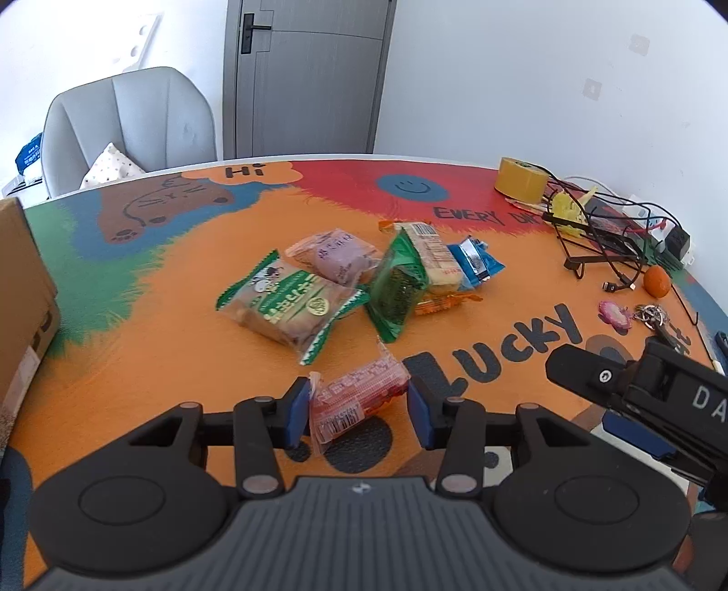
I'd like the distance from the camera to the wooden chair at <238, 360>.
This image doesn't seem to have a wooden chair in it.
Work out how far pixel <214, 319> is from the camera's viewpoint.
8.1 inches.
Looking at this photo, what's the depth of the patterned cushion at <111, 165>?
22.6 inches.
Which sits closer to the camera, the padded grey chair at <132, 122> or pixel <437, 118>, in this frame?
The padded grey chair at <132, 122>.
orange printed table mat visible? (yes/no)
Yes.
Determine whether pixel <469, 462> or the grey interior door at <309, 77> is closer to the camera.
Pixel <469, 462>.
